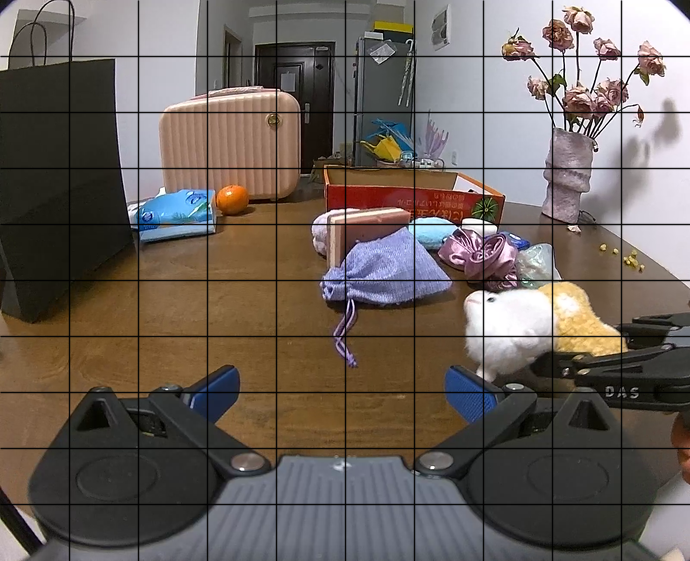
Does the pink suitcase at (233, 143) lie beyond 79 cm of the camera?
Nope.

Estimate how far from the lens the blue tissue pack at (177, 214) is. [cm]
About 46.4 cm.

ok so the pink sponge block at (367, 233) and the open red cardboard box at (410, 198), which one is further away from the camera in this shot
The open red cardboard box.

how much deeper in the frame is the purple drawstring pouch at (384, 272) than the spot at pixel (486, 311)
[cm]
About 12.6 cm.

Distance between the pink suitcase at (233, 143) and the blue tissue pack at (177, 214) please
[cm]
About 22.1 cm.

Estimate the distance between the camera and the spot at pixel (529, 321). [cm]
About 18.2 cm.

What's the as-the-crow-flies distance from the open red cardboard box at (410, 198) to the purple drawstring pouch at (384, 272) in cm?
About 25.0 cm.

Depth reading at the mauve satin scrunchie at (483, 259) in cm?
About 33.4 cm.

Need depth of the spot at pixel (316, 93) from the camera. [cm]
About 421.7 cm.

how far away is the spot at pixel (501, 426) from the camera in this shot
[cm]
About 7.1 cm.

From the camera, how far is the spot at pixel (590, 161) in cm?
About 59.7 cm.

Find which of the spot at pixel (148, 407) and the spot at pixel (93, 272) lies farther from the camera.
The spot at pixel (93, 272).

